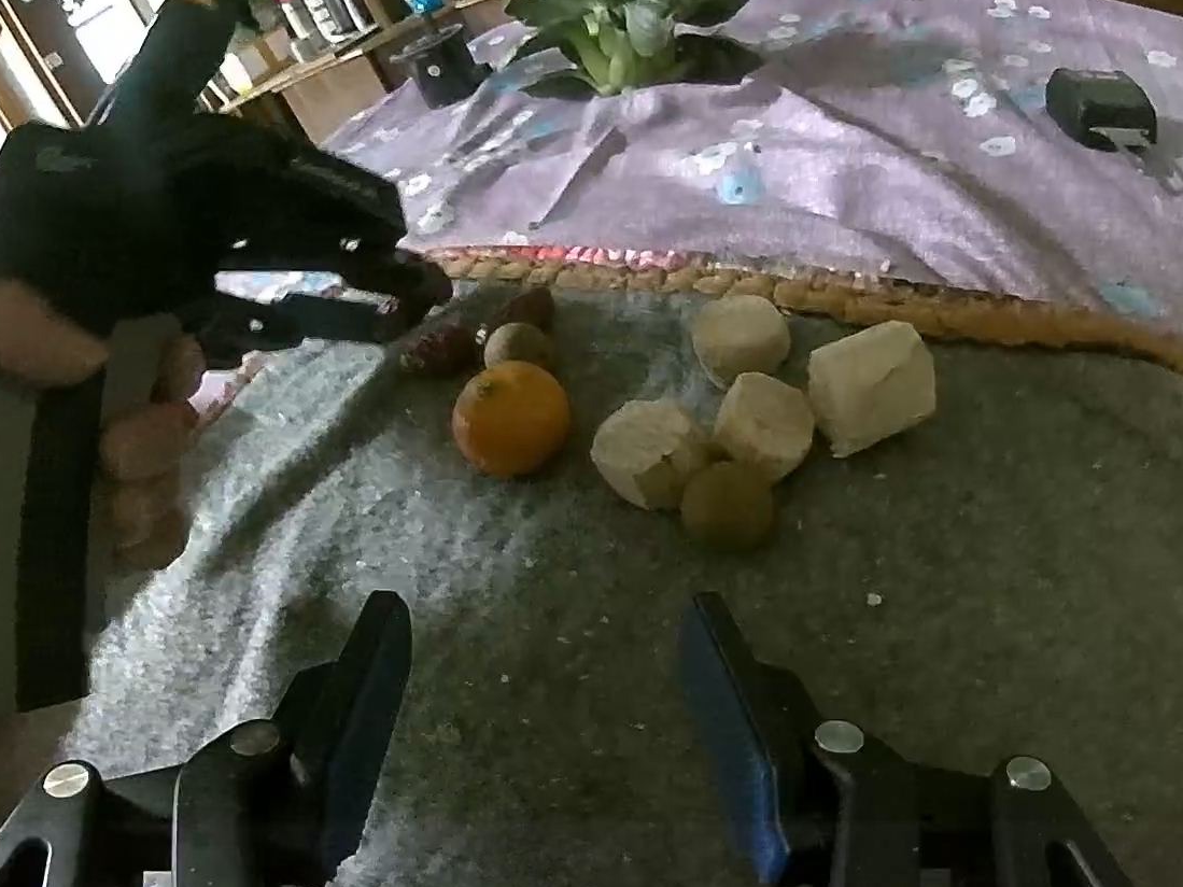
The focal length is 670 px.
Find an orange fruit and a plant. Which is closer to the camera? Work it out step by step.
Orange fruit: at (513, 412), depth: about 18.1 cm
Plant: at (615, 0), depth: about 32.9 cm
Compare the depths: 18.1 < 32.9
Closer to the camera: orange fruit
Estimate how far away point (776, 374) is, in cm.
18.1
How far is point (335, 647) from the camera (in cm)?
17.7
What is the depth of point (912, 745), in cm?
10.7
